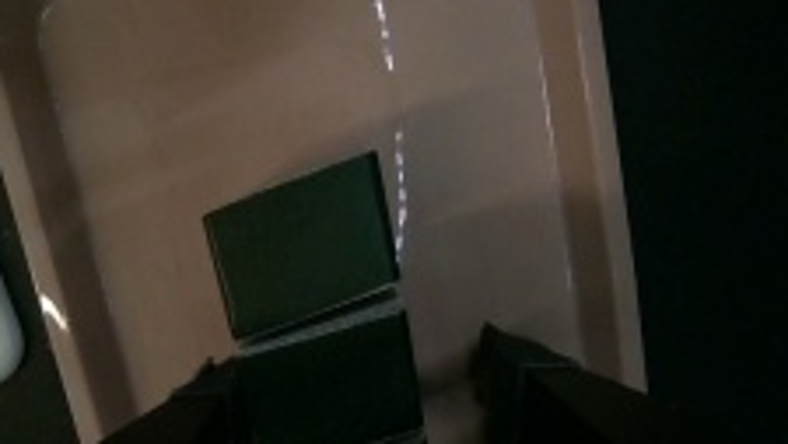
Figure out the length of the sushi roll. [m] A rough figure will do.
0.04 m.
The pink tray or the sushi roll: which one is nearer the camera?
The sushi roll.
